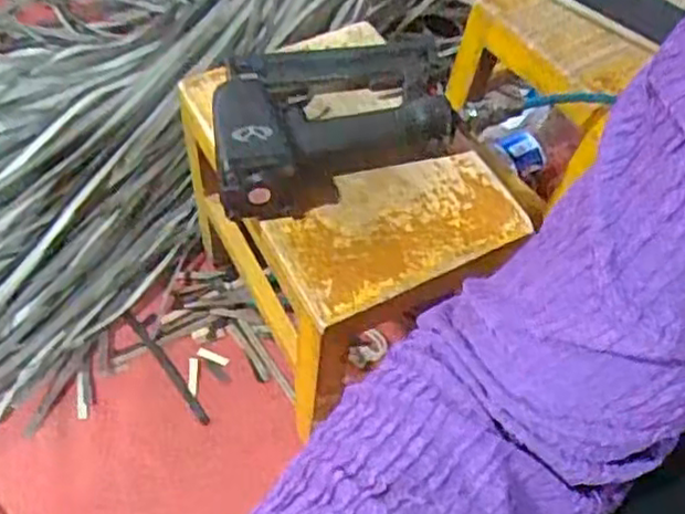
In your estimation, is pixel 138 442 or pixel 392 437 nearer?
pixel 392 437

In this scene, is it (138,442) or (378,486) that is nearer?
(378,486)

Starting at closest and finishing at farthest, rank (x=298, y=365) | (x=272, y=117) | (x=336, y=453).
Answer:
1. (x=336, y=453)
2. (x=272, y=117)
3. (x=298, y=365)

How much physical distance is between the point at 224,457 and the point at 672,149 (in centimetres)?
64.1

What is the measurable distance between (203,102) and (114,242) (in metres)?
0.255

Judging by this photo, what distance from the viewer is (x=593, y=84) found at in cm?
71.8

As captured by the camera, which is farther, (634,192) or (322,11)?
(322,11)

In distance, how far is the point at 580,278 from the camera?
0.258m

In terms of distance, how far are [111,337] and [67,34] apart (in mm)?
456

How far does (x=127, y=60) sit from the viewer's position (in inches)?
35.16

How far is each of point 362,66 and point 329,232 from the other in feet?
0.557

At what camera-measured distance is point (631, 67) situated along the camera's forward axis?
2.450ft

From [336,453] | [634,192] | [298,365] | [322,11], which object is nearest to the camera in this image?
[634,192]

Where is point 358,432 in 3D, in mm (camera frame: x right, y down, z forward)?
(6, 63, 278)

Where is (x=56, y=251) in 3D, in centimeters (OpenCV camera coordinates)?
(-31.2, -0.6, 84.3)

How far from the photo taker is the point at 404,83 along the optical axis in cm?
67.2

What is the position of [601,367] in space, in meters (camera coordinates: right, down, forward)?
(0.086, 0.036, 0.256)

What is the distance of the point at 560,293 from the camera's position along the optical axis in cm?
26.4

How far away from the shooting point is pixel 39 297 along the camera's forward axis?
82.3cm

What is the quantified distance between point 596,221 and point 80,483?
63.9cm

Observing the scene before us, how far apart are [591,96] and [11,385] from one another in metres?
0.628

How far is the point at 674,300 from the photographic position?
0.235 metres

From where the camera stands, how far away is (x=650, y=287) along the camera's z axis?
23.9 centimetres
